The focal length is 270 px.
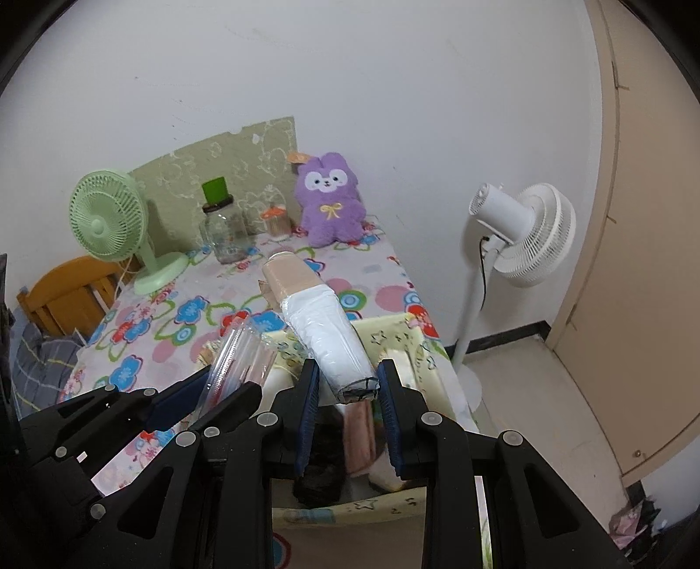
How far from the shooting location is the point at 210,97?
1.426ft

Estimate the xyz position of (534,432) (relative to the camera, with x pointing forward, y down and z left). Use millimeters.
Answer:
(792, 529, -749)

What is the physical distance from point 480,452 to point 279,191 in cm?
66.7

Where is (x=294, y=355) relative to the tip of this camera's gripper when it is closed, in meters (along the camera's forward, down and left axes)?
(0.106, 0.013, 0.049)

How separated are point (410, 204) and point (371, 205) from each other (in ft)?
0.352

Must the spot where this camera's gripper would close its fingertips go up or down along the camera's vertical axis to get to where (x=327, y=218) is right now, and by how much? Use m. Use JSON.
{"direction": "up", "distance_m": 0.201}

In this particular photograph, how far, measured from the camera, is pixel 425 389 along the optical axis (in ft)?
0.601

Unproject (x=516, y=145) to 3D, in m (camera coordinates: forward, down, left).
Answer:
(0.578, -0.451, -0.495)

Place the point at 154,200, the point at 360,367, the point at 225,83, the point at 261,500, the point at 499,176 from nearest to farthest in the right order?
the point at 261,500 → the point at 360,367 → the point at 225,83 → the point at 154,200 → the point at 499,176

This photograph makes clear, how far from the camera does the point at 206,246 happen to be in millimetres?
663

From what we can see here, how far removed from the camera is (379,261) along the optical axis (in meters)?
0.489

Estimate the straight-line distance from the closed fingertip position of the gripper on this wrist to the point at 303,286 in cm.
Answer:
5.1

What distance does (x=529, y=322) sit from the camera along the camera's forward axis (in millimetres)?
1091

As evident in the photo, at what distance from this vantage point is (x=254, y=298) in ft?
1.451

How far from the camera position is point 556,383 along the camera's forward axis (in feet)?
3.037

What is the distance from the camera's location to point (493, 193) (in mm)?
517

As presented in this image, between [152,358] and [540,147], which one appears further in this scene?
[540,147]

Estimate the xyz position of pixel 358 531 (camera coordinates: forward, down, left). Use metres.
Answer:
(0.166, 0.195, -0.009)

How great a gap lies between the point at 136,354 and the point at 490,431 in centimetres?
112.9

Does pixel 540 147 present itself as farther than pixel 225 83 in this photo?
Yes

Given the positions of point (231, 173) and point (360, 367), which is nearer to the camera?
point (360, 367)

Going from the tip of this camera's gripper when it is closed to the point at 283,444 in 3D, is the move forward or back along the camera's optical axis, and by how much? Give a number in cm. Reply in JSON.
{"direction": "back", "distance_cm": 5.8}

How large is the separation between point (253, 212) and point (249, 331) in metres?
0.582

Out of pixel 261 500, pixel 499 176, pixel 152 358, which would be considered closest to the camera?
pixel 261 500

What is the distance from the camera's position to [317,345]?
119 millimetres

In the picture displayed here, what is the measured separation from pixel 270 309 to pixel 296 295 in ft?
0.967

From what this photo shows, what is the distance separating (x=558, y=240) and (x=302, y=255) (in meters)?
0.560
